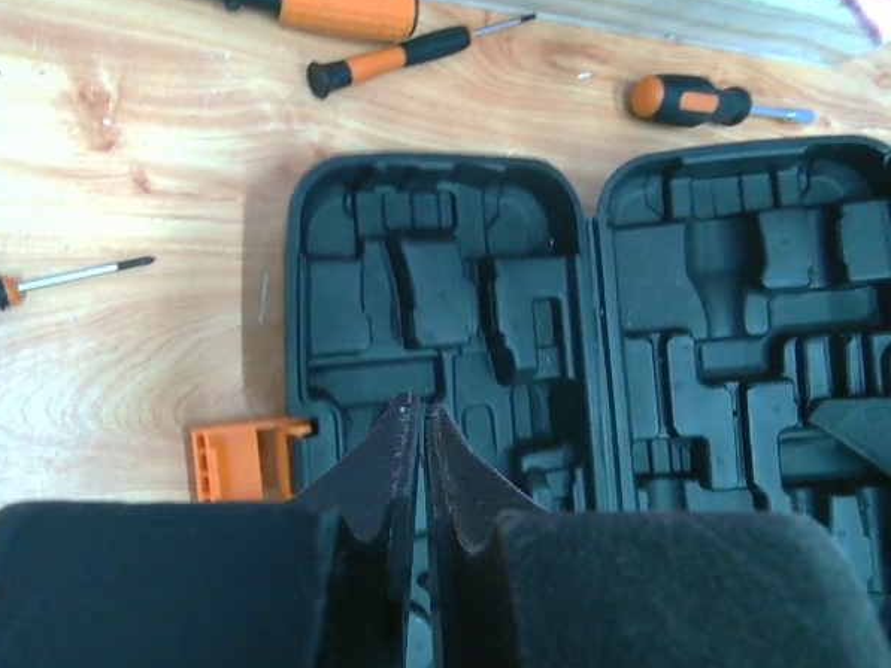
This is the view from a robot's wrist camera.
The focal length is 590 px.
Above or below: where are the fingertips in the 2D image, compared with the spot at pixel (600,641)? above
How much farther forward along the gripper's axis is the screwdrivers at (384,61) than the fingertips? around 19.6 cm
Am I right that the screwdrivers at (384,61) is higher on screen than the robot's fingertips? yes
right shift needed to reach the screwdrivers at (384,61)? no
